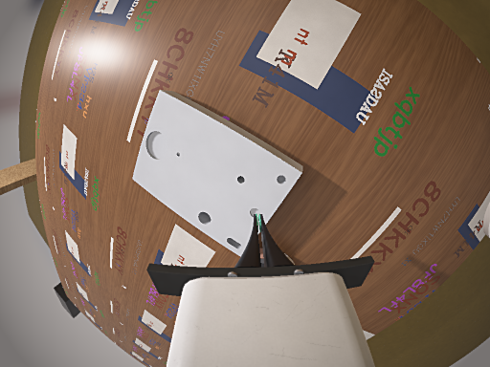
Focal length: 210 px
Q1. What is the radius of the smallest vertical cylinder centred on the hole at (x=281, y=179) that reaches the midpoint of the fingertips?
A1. 1.4 cm

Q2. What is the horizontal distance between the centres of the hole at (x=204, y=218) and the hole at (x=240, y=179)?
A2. 7.7 cm

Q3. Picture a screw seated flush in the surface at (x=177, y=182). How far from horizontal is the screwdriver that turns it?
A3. 90°

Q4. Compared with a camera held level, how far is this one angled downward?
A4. 65°

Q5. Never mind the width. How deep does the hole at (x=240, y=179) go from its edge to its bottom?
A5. 1.1 cm

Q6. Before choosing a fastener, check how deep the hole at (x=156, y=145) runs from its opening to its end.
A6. 0.5 cm

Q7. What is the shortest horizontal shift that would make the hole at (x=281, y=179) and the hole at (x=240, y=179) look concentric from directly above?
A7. 4.6 cm

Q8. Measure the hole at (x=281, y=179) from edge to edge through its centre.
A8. 1.0 cm

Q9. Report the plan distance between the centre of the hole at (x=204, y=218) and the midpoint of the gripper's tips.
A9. 10.2 cm

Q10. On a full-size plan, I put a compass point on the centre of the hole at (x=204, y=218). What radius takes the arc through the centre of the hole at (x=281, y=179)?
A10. 11.5 cm

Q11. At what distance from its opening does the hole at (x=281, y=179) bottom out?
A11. 0.7 cm

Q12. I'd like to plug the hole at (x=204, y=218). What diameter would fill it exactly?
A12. 1.9 cm

